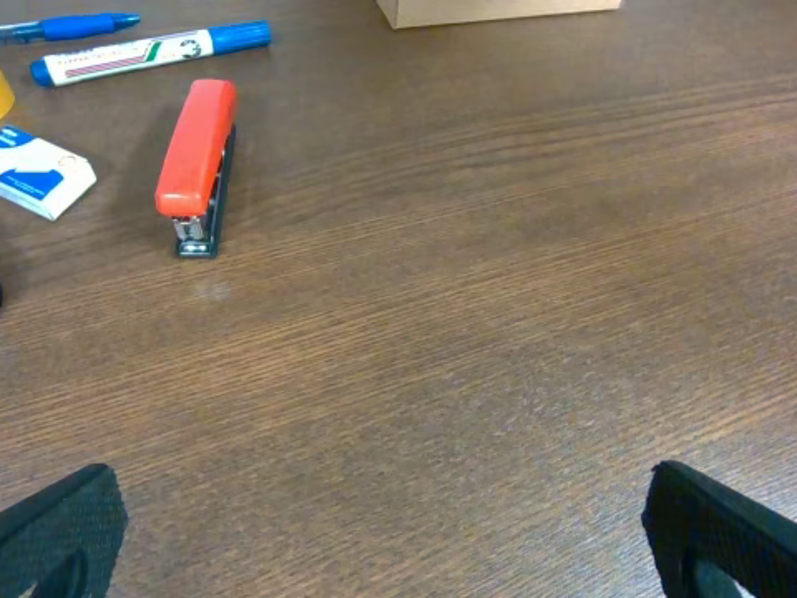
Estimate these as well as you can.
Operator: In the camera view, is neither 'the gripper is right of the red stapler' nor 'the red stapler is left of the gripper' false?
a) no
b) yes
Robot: b)
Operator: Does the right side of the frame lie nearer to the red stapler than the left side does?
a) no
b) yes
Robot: a)
